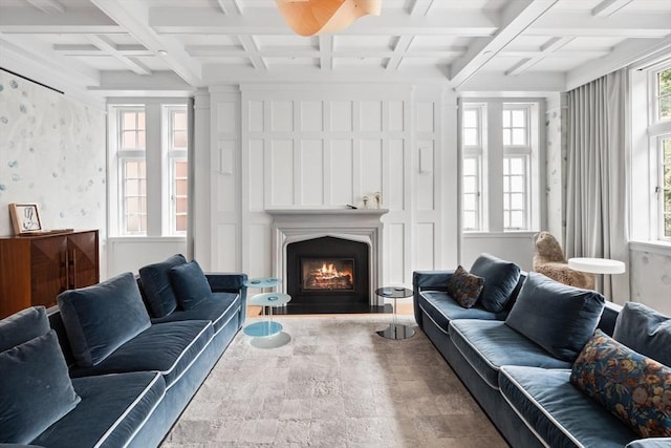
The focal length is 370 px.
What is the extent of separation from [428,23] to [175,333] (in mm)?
3504

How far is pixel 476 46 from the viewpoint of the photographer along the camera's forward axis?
409 centimetres

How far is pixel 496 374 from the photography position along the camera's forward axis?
6.74 ft

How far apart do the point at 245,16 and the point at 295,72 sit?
1.39 meters

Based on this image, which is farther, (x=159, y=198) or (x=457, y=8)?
(x=159, y=198)

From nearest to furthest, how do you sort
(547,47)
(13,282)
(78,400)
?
1. (78,400)
2. (13,282)
3. (547,47)

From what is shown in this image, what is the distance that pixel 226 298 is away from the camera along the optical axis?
3502 mm

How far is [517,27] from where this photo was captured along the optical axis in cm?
347

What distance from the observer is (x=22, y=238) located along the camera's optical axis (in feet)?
11.5

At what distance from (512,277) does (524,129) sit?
3550 mm

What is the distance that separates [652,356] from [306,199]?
3937 millimetres

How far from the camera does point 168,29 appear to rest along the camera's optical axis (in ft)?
11.6

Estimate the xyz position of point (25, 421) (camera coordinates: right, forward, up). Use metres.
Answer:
(-1.19, 1.43, -0.76)

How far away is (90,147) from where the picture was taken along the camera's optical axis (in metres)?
5.18

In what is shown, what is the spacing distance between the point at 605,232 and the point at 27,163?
6.79 meters

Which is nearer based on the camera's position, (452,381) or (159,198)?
(452,381)

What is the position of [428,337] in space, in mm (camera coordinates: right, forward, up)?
(892, 3562, -1089)

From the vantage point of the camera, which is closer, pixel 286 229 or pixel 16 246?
pixel 16 246

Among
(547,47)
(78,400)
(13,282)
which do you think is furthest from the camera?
(547,47)

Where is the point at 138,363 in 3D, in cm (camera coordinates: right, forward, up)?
(-111, 209, -79)

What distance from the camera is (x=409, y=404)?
7.86ft

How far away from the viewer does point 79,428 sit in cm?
149

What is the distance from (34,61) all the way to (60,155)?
42.7 inches
